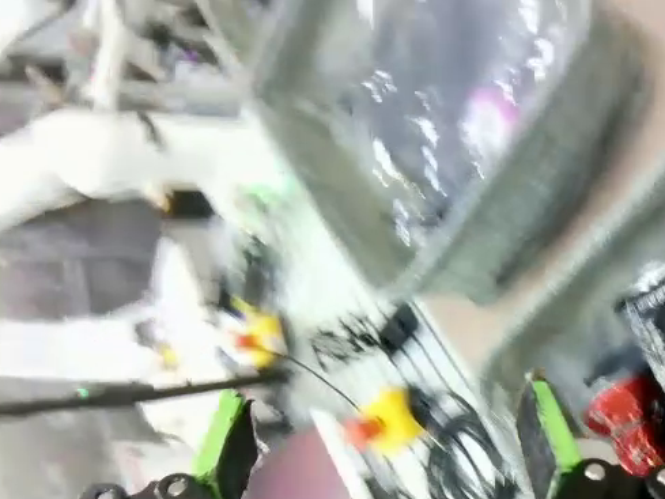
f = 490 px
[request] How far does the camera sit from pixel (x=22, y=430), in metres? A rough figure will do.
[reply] around 2.03m
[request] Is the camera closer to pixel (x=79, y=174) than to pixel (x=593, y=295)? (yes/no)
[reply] no
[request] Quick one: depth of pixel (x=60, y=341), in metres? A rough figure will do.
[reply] around 1.09m
